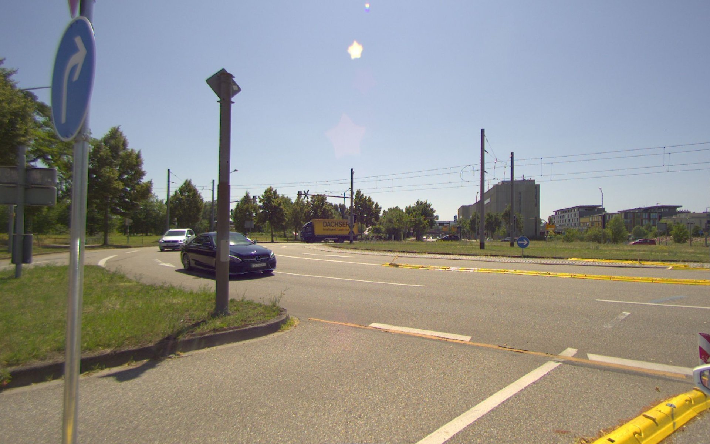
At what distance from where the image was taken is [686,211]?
4077cm

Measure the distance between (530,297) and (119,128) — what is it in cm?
4101

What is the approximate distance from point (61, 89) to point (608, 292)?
9.79m

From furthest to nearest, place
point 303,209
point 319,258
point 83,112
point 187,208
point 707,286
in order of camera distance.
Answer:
point 303,209 → point 187,208 → point 319,258 → point 707,286 → point 83,112

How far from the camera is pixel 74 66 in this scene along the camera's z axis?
1755 mm

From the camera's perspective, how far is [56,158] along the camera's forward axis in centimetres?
3258

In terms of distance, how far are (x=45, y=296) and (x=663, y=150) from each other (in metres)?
33.5

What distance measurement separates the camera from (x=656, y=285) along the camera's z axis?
9210mm

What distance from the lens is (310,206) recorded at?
7165cm

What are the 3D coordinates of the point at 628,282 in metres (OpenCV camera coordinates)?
(7.17, 1.47, 9.65)

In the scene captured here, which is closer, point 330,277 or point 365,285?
point 365,285

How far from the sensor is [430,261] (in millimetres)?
14871

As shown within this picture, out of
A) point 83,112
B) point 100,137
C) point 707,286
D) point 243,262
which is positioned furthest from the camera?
point 100,137

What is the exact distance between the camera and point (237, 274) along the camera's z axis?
11.5 metres

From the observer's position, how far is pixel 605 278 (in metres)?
10.4

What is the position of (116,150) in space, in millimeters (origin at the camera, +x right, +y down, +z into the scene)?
(-23690, -6970, 35729)

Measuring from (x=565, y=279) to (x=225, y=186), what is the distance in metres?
9.43

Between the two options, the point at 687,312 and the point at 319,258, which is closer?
the point at 687,312

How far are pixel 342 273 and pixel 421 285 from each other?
2968 mm

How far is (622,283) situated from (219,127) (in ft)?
33.9

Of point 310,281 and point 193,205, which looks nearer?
point 310,281

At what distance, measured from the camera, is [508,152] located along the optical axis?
3434 centimetres

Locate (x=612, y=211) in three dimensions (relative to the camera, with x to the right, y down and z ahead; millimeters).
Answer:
(51569, -2486, 73796)
